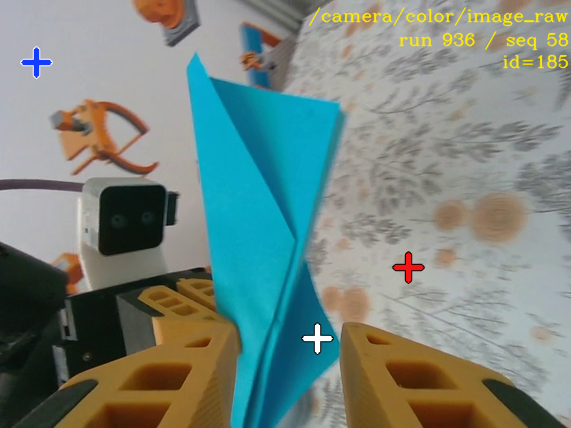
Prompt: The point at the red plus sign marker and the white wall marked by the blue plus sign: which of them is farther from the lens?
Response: white wall marked by the blue plus sign

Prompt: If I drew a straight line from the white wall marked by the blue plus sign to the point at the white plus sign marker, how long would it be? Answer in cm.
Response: 66.5

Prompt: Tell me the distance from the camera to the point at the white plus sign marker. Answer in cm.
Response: 16.4

